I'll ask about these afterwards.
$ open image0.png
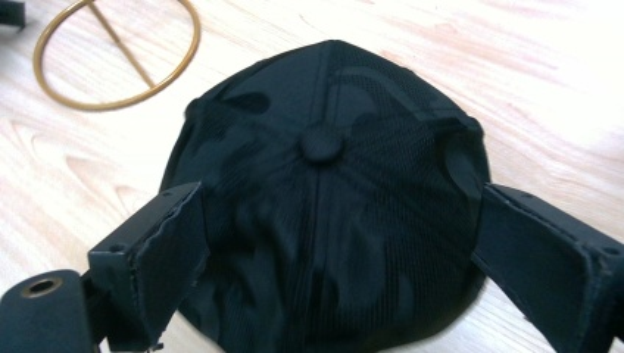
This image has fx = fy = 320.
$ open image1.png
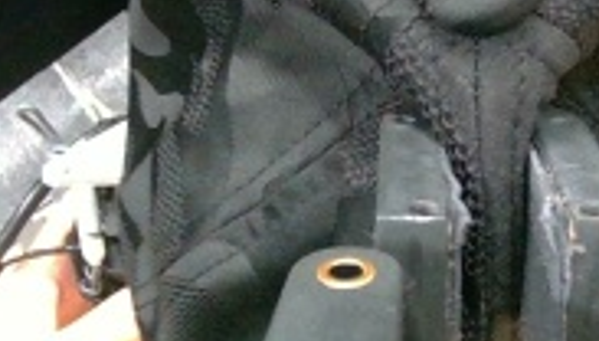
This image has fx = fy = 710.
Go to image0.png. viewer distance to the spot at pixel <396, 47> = 0.291 metres
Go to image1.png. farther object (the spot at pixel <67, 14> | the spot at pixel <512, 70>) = the spot at pixel <67, 14>
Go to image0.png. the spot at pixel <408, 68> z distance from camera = 0.281 metres
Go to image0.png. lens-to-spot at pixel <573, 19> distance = 0.295 metres
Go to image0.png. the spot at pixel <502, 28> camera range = 0.294 metres
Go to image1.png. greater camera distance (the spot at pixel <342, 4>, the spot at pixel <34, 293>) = the spot at pixel <34, 293>
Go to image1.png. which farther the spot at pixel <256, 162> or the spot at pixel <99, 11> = the spot at pixel <99, 11>
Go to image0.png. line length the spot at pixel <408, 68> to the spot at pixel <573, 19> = 0.166 metres
